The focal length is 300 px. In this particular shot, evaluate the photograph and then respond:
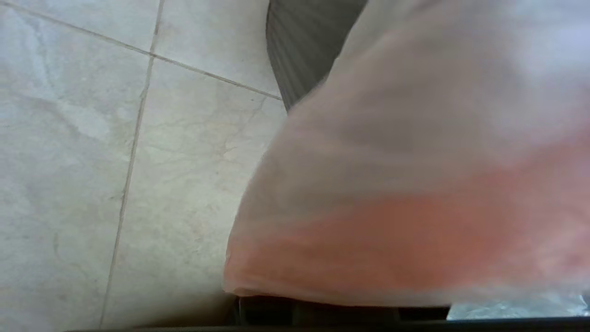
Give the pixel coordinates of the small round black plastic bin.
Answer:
(304,45)

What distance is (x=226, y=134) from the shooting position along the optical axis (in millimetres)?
350

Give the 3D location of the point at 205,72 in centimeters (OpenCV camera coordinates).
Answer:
(-9.1, -10.0, 30.8)

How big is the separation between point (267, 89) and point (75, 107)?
19.4cm

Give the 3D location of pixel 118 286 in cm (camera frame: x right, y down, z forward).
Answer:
(-26.2, 17.3, 44.8)

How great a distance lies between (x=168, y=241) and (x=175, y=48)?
0.857 ft

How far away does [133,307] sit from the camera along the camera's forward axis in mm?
482

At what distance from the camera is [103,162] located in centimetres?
33.8

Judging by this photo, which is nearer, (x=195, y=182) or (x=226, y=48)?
(x=226, y=48)

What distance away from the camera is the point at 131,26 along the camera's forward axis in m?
0.273

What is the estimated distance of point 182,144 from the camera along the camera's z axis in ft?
1.134

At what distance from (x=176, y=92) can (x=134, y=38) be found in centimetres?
6.0

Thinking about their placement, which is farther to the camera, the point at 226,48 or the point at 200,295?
the point at 200,295

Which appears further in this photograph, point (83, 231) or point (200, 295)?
point (200, 295)

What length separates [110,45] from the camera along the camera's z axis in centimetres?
27.8

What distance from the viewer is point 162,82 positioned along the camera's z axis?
11.98 inches

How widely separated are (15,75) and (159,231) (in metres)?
0.227

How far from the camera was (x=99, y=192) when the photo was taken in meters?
0.359
